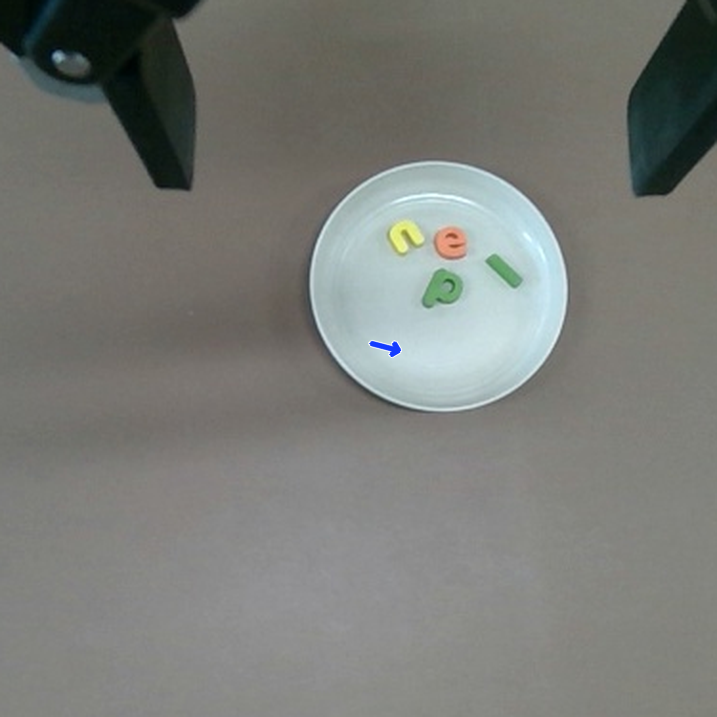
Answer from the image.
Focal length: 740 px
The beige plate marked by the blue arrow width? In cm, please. 20.1 cm.
